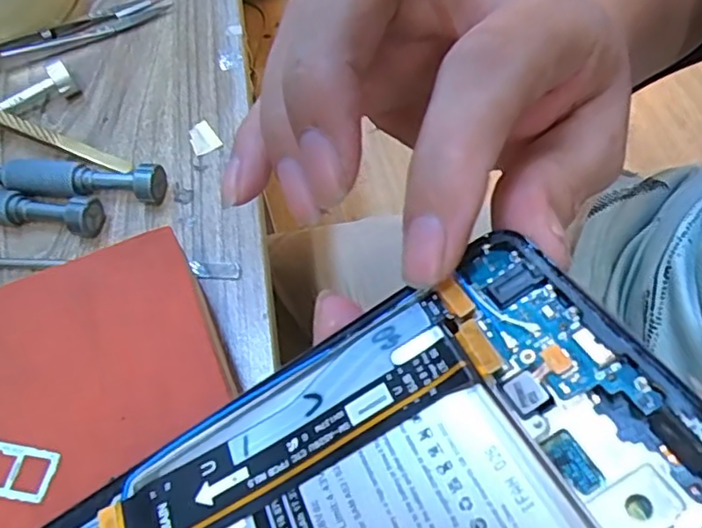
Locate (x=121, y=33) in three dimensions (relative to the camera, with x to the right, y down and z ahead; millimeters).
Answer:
(-132, -133, 351)

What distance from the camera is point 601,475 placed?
0.350ft

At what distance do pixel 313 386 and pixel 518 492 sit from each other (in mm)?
49

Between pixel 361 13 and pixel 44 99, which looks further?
pixel 44 99

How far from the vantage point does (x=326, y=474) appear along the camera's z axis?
121 mm

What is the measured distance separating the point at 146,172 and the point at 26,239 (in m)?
0.064

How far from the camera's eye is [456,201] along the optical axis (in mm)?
134

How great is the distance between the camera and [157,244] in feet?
0.744

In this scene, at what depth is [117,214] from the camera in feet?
0.933

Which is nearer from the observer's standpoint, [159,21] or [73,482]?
[73,482]

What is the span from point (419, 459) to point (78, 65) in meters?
0.315

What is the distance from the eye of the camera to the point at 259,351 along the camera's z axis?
24.5 cm

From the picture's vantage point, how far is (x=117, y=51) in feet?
1.135

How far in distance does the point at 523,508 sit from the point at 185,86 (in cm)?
28.3

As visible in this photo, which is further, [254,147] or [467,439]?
[254,147]

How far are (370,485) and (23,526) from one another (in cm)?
11.9

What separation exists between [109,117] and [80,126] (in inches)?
0.60

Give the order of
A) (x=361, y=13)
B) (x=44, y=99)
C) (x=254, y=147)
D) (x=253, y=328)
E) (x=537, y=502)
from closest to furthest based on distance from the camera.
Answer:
(x=537, y=502) → (x=361, y=13) → (x=254, y=147) → (x=253, y=328) → (x=44, y=99)

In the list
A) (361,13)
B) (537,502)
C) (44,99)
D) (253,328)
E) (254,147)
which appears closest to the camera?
(537,502)

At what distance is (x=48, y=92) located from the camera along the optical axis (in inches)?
12.63

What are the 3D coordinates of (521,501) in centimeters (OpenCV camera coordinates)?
(2.8, 3.9, 10.4)

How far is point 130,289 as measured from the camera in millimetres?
217

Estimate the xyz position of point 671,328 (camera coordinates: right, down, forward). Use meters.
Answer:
(0.155, 0.031, 0.303)
